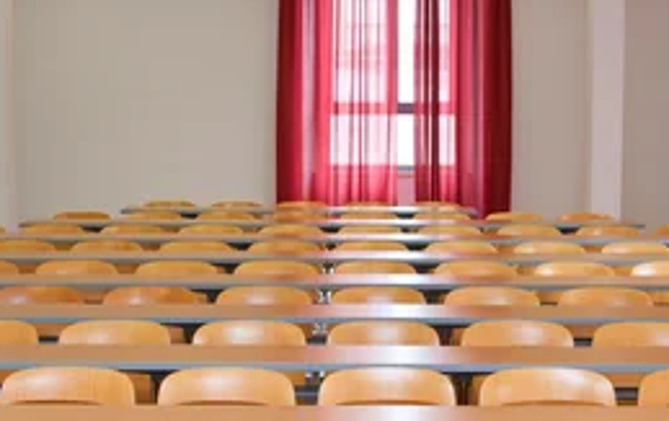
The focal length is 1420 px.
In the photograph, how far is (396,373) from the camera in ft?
14.9

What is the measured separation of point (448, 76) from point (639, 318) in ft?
22.4

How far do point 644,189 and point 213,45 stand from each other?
4.00 metres

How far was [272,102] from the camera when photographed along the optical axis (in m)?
12.5

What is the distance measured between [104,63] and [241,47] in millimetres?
1203

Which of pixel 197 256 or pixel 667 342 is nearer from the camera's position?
pixel 667 342

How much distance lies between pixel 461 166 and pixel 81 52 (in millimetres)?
3461

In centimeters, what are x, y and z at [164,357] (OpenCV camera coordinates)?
(-59, 51, 488)

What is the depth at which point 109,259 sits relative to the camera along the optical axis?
7648 millimetres

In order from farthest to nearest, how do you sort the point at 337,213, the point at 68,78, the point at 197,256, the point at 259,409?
the point at 68,78 → the point at 337,213 → the point at 197,256 → the point at 259,409

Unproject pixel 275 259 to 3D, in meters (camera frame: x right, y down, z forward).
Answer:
(-0.31, 0.25, 7.31)

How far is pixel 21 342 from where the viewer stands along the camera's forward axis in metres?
5.48

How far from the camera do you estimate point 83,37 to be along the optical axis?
12.5 metres

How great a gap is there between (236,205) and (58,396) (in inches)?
253

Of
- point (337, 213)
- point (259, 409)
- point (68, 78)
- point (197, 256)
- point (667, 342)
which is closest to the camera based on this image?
point (259, 409)

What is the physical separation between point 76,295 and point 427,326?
6.44 feet

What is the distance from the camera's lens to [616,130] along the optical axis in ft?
36.0

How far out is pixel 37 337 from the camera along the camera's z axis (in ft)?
18.3

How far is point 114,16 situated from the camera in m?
12.5

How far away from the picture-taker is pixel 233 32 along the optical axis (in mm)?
12497

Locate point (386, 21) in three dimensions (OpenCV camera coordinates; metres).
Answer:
(0.45, -1.64, 12.40)

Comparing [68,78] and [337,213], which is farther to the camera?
[68,78]

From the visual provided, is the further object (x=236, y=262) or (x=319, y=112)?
(x=319, y=112)
